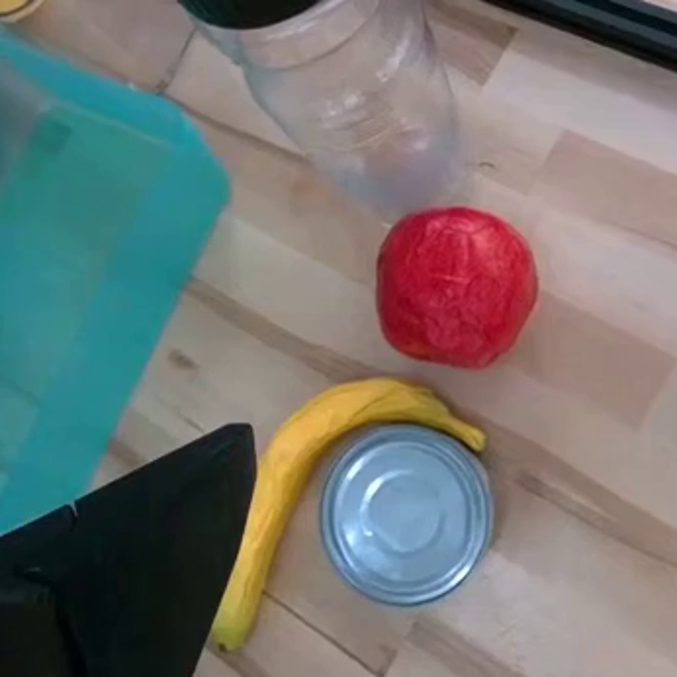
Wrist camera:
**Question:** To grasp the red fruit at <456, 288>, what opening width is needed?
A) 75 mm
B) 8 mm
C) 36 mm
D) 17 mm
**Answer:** A

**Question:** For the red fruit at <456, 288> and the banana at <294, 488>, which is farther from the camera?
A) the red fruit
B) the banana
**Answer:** B

